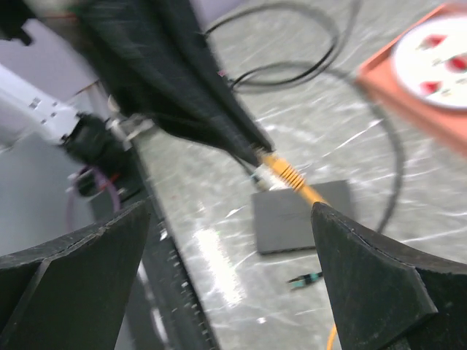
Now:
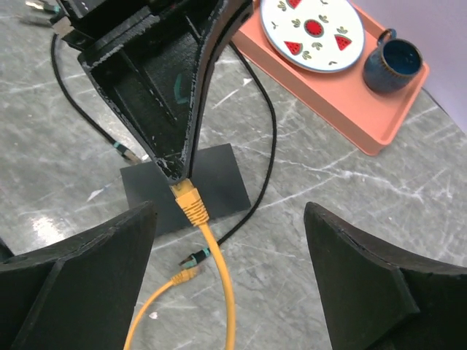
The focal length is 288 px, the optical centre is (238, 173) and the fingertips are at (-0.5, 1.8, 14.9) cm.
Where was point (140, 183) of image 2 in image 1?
[266, 207]
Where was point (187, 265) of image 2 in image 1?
[295, 283]
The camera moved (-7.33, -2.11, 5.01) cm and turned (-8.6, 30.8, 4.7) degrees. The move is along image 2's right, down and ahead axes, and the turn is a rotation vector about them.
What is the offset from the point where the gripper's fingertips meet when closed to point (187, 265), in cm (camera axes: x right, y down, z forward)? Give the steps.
Match in image 1: (295, 283)
Lens distortion: small
With the camera's turn undone = (295, 283) rotated by (8.6, -30.8, -4.7) degrees = (144, 239)
Parallax in x = 144 − 187 = -43 px
Pixels from centre = 144 − 238 = -94 px
Depth = (focal length × move right − pixels from centre × move ahead) ÷ parallax = (288 × (-7.33) − (-94) × 5.01) ÷ (-43) = (-2111.04 − (-470.94)) ÷ (-43) = -1640.1 ÷ (-43) = 38.1 cm
Right of the camera ≈ -6.9 cm
Down from the camera ≈ 12.2 cm
From the fingertips = (right, down, depth) − fingertips = (-6.9, 12.2, 38.1) − (-0.5, 1.8, 14.9) = (-6.4, 10.4, 23.2) cm
Between the fingers? no
